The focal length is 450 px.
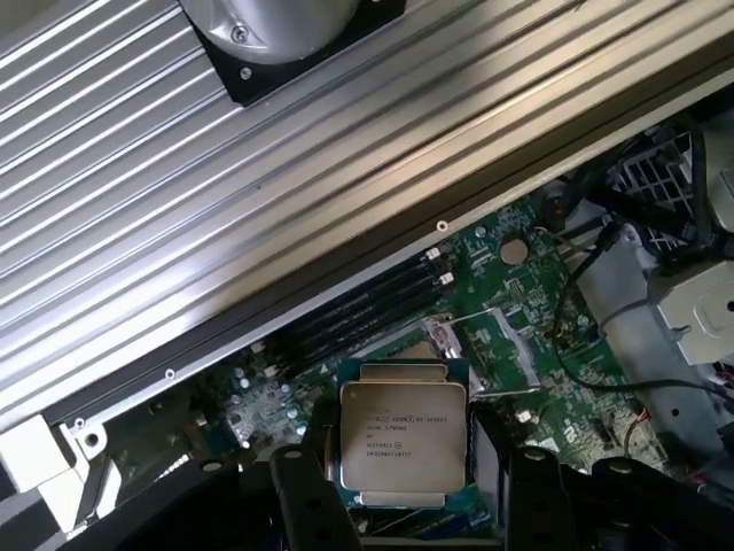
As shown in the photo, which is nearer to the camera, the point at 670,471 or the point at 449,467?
the point at 449,467

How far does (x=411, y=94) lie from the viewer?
365 mm

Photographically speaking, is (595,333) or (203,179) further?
(203,179)

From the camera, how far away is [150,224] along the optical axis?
38.2 centimetres

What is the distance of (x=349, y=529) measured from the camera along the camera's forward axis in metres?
0.075

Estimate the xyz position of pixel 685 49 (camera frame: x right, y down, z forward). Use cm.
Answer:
(24.9, -18.0, 35.0)

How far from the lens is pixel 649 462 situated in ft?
1.102

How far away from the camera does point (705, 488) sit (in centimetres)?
32.7

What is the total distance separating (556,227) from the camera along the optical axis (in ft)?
1.002

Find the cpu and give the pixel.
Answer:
[405, 442]

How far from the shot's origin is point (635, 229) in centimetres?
33.2

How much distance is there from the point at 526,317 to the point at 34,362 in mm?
413

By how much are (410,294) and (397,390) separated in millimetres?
204

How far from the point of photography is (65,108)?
0.389m

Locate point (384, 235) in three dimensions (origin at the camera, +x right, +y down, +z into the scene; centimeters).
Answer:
(0.8, -1.9, 19.2)

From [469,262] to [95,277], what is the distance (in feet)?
1.027

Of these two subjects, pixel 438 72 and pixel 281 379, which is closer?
pixel 281 379

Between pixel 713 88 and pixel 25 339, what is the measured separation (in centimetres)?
49.9
